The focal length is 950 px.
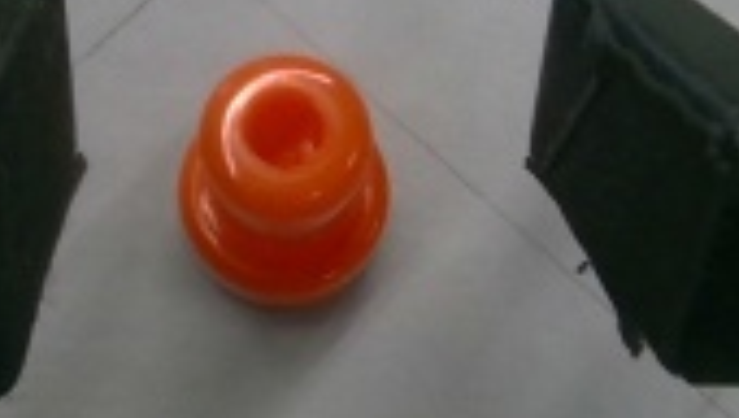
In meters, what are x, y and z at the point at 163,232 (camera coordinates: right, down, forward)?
(-0.028, 0.003, 0.124)

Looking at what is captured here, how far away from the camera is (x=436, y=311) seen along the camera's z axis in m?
0.126

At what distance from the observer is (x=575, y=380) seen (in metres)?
0.125

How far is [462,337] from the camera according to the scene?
125 millimetres

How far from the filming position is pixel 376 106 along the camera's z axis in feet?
0.433

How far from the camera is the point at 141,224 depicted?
0.124m

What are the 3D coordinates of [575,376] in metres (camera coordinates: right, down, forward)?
(0.025, 0.021, 0.125)

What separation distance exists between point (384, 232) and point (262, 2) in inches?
1.48

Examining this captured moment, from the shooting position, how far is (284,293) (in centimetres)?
11.8

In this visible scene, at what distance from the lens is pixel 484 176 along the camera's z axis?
13.1 centimetres

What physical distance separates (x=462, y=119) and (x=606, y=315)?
3.1 cm

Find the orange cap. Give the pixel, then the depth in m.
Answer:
(284,180), 0.105 m

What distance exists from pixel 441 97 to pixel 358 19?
1.6cm

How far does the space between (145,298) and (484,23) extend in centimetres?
6.1

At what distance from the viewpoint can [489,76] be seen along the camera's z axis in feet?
0.441
